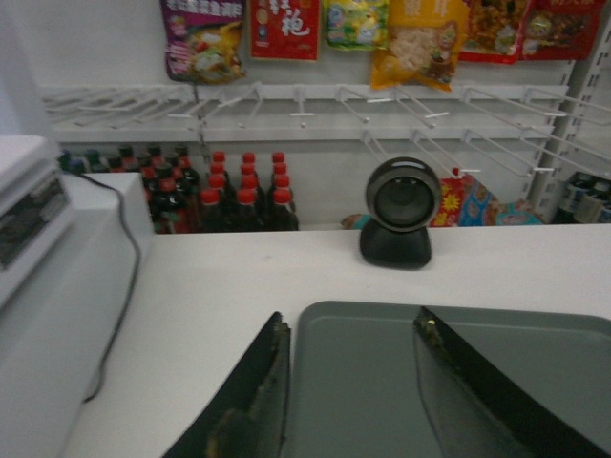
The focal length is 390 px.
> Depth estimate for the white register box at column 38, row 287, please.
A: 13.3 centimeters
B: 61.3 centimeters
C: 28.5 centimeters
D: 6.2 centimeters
C: 28.5 centimeters
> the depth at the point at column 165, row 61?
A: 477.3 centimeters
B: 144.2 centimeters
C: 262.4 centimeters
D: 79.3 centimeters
D: 79.3 centimeters
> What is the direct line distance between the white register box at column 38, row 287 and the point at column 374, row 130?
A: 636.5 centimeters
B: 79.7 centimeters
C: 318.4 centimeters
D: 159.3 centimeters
B: 79.7 centimeters
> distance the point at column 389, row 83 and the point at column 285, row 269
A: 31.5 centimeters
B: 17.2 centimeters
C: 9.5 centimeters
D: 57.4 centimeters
D: 57.4 centimeters
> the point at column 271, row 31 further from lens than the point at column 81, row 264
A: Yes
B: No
A: Yes
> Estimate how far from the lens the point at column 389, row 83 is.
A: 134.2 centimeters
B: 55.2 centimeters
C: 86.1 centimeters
C: 86.1 centimeters
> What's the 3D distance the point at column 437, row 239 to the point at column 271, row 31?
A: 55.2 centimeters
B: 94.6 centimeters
A: 55.2 centimeters
